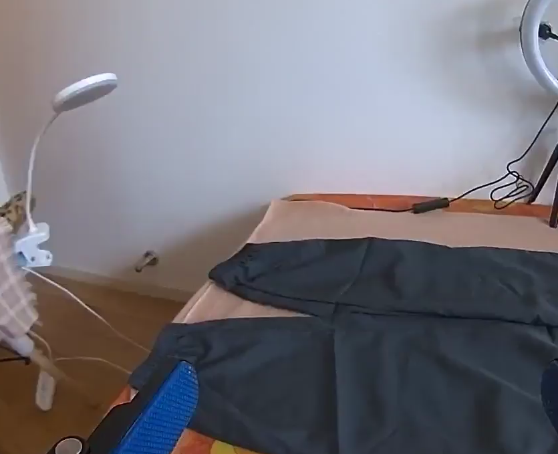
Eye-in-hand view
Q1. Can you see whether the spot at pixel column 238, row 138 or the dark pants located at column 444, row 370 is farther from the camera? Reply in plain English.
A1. Of the spot at pixel column 238, row 138 and the dark pants located at column 444, row 370, the one with the larger depth is the spot at pixel column 238, row 138.

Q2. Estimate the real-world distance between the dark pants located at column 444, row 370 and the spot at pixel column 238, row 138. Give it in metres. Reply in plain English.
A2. Measured point to point, the dark pants located at column 444, row 370 and the spot at pixel column 238, row 138 are 0.676 m apart.

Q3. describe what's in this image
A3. A pair of dark pants lies spread out on a table with a beige cover, with a blue-and-black gripper in the foreground, a white clip-on lamp on the left and part of a ring light at the upper right.

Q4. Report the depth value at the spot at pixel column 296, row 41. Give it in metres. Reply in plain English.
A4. Seen from the camera, the spot at pixel column 296, row 41 lies at a depth of 0.756 m.

